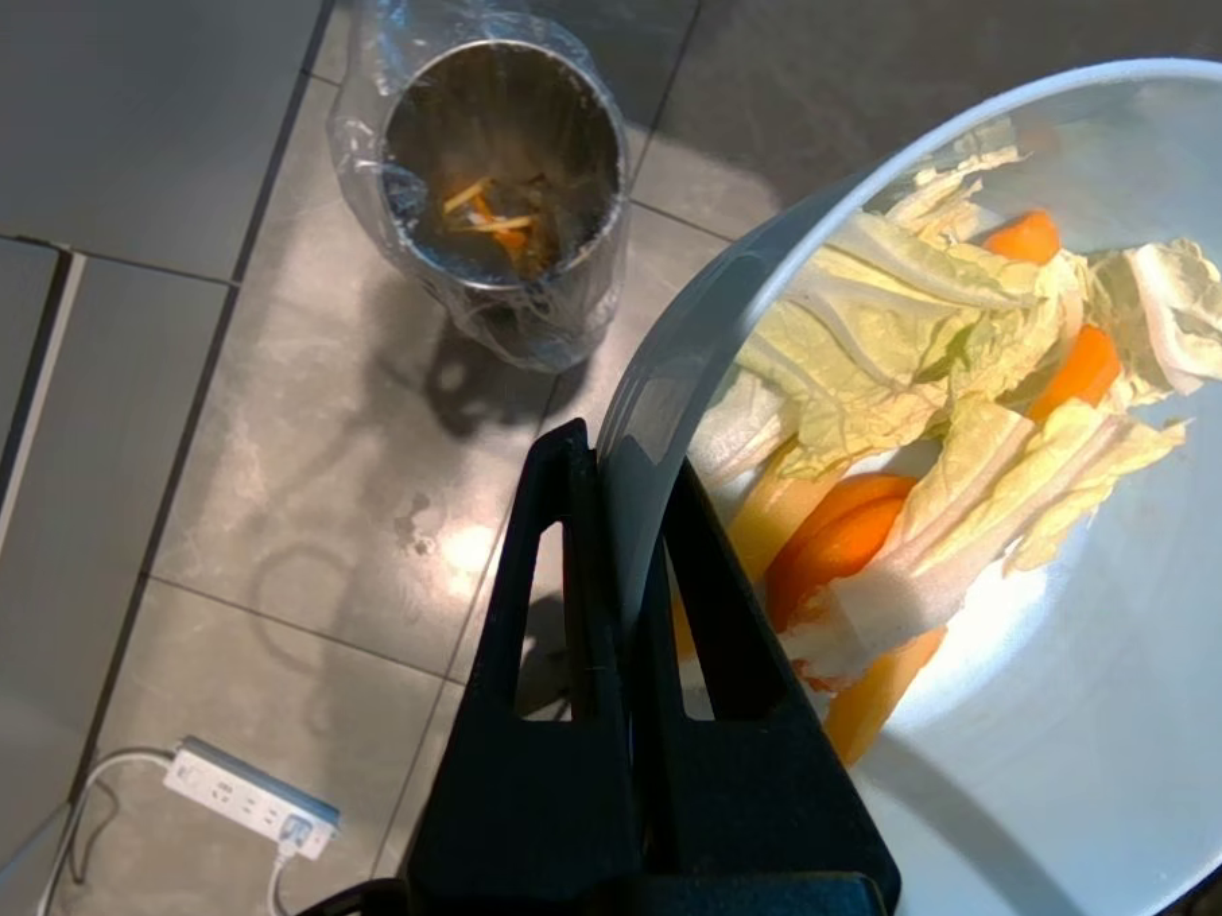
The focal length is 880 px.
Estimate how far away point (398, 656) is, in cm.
106.3
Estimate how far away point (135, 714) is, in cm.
106.2
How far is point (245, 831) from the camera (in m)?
1.10
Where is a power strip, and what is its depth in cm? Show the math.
Location: (255, 799)
Opposite edges: (174, 759), (332, 838)
Size in pixels = sqrt((332 - 174)^2 + (838 - 759)^2) = 177 px
Actual size ≈ 21.2 cm
Depth = focal length * actual size / size in pixels = 880 * 21.2 / 177 = 105.4 cm
